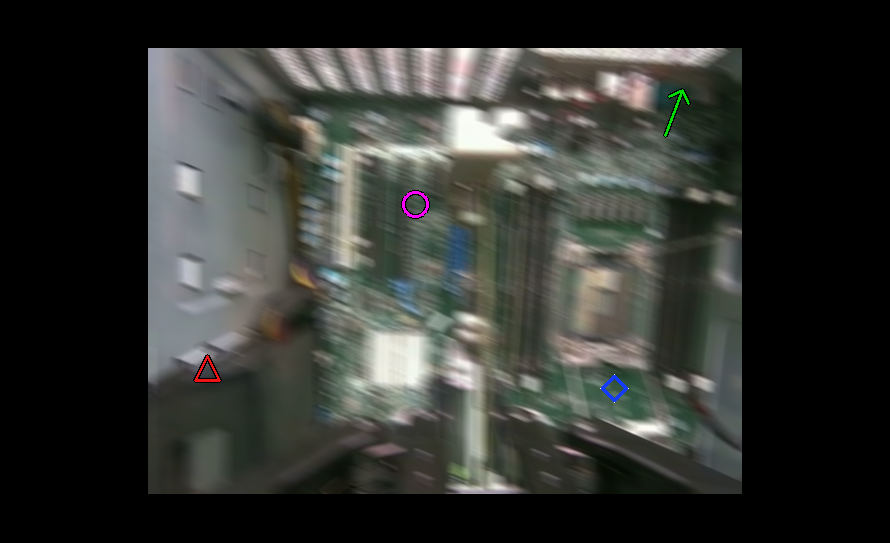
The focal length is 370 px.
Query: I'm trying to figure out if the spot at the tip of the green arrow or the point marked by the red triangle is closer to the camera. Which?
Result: The point marked by the red triangle.
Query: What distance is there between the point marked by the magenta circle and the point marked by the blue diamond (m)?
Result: 0.217 m.
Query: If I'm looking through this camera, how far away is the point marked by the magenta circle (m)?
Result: 0.275 m.
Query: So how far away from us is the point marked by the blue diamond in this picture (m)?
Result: 0.295 m.
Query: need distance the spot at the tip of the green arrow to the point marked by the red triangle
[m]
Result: 0.346 m.
